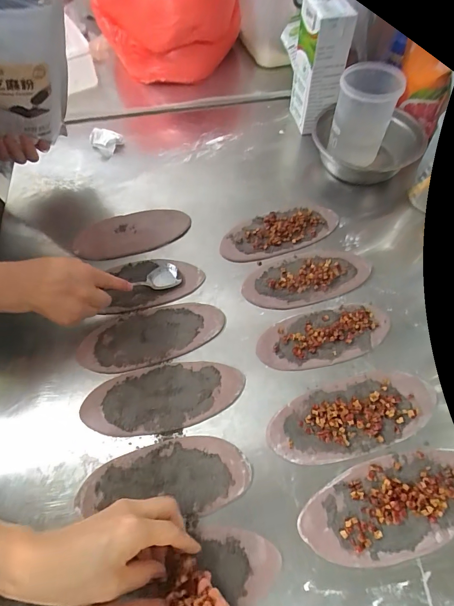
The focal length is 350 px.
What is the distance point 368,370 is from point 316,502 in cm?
17.2

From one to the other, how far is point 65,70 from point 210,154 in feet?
0.87

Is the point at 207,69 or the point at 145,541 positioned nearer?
the point at 145,541

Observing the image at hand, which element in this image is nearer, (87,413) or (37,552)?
(37,552)

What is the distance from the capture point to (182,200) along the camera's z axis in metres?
0.61

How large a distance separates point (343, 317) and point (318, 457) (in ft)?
0.60

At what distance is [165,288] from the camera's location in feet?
1.71

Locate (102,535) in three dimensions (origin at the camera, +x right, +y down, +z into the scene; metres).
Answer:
(-0.105, 0.195, 0.295)

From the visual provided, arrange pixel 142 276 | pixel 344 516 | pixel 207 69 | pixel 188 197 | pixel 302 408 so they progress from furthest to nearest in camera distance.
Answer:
1. pixel 207 69
2. pixel 188 197
3. pixel 142 276
4. pixel 302 408
5. pixel 344 516

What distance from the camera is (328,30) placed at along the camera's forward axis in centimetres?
53.8

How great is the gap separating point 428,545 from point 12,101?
2.387 feet

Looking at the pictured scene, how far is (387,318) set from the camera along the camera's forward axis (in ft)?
1.59

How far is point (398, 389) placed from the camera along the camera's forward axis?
0.44m

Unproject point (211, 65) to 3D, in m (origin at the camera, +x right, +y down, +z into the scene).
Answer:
(-0.036, -0.550, 0.813)

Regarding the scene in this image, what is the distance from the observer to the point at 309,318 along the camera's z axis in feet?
1.61

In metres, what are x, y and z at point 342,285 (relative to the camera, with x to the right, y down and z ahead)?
(0.170, -0.025, 0.515)

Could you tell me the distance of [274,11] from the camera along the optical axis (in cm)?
70.6

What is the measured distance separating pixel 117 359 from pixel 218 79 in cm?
71.8

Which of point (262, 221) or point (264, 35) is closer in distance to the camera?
point (262, 221)

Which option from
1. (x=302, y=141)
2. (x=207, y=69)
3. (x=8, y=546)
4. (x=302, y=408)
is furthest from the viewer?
(x=207, y=69)

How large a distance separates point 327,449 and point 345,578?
0.392 feet

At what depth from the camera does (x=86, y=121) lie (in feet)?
2.40

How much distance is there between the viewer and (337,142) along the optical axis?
624 mm
